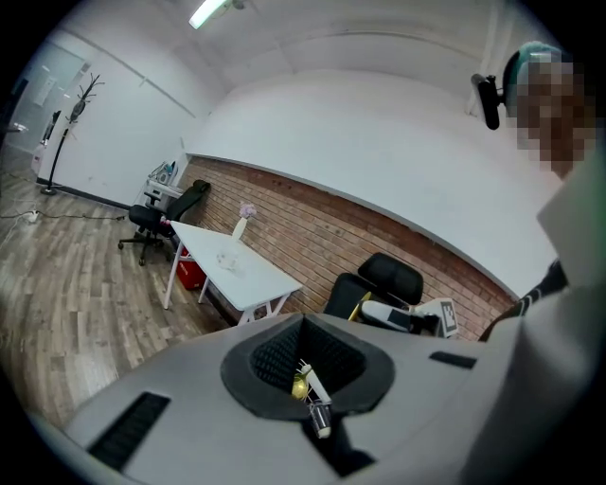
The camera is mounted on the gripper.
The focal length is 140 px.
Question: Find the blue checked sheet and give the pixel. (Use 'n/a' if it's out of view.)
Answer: n/a

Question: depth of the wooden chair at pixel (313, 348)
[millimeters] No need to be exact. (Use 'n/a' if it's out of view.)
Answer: n/a

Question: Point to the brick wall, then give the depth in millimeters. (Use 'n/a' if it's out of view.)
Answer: (311, 223), 1083 millimetres

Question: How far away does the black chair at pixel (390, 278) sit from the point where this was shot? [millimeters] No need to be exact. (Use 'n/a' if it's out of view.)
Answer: Roughly 688 millimetres.

